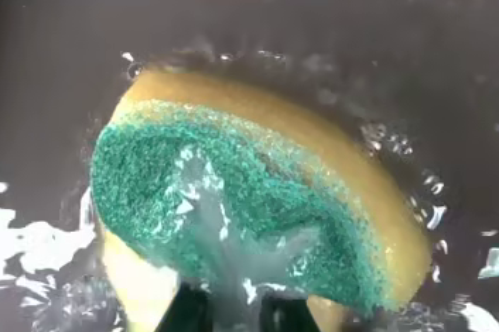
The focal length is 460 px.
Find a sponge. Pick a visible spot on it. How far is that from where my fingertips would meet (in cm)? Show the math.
Where the fingertips would meet: pixel (236, 287), depth ≈ 9.5 cm
Sponge: pixel (209, 147), depth ≈ 7.7 cm
Forward = object depth - fingertip depth = 7.7 - 9.5 = -1.8 cm
Right of the fingertips ≈ -0.4 cm
Down from the fingertips ≈ -3.0 cm
Straight-line distance = √(forward² + right² + down²) = √((-1.8)² + (-0.4)² + (-3.0)²) = 3.5 cm
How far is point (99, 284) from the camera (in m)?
0.106
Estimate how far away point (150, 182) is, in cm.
8.2
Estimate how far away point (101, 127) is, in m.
0.098
